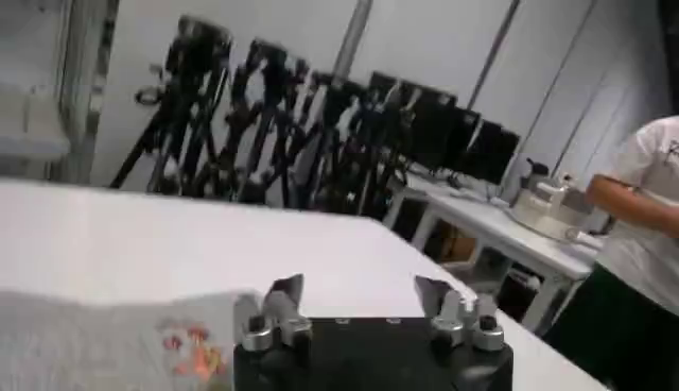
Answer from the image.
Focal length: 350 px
**Question:** Could you estimate how far pixel 551,120 is from the camera?
1: 1.69 meters
2: 7.14 meters
3: 3.47 meters
**Answer:** 3

**Question:** i need the depth for pixel 121,66
1: 0.36 meters
2: 1.13 meters
3: 0.64 meters
**Answer:** 2

**Question:** Looking at this photo, what's the depth of pixel 613,109?
1: 8.79 meters
2: 4.27 meters
**Answer:** 2

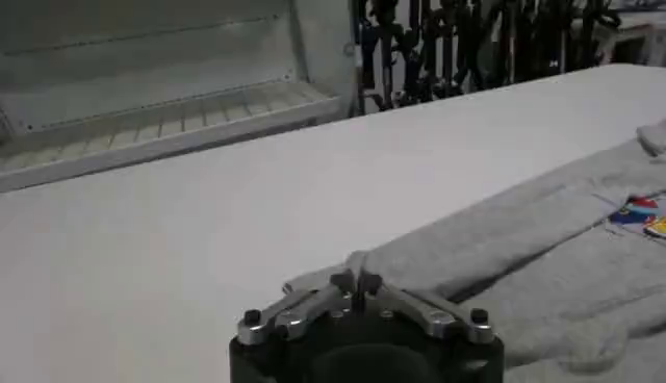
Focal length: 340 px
**Question:** Could you estimate how far pixel 489,136 is from the camera?
1: 1.05 meters
2: 0.48 meters
**Answer:** 2

**Question:** i need the depth for pixel 450,74
1: 2.19 meters
2: 1.24 meters
**Answer:** 2

**Question:** Looking at this photo, what's the depth of pixel 145,151?
1: 0.45 meters
2: 1.56 meters
3: 2.93 meters
4: 0.83 meters
**Answer:** 4

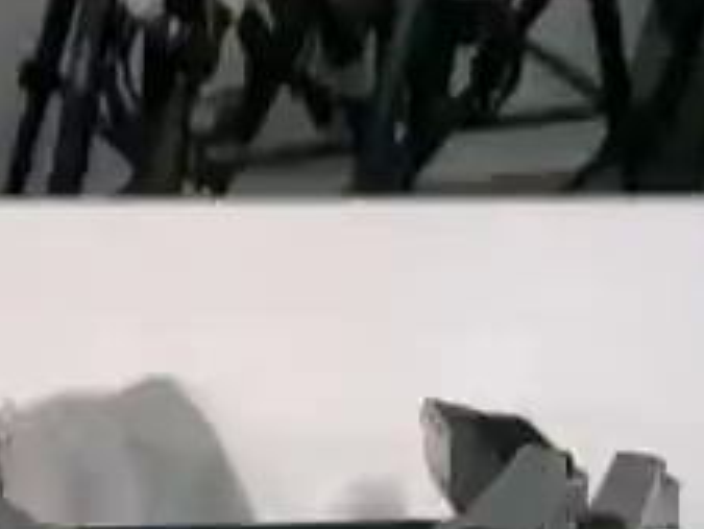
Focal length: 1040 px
**Question:** Could you estimate how far pixel 151,220 is from the camera?
1: 0.33 meters
2: 0.50 meters
**Answer:** 1

**Question:** i need the depth for pixel 23,361
1: 1.12 meters
2: 0.13 meters
3: 0.26 meters
4: 0.54 meters
**Answer:** 3

**Question:** Looking at this photo, what's the depth of pixel 220,392?
1: 0.13 meters
2: 0.27 meters
**Answer:** 2

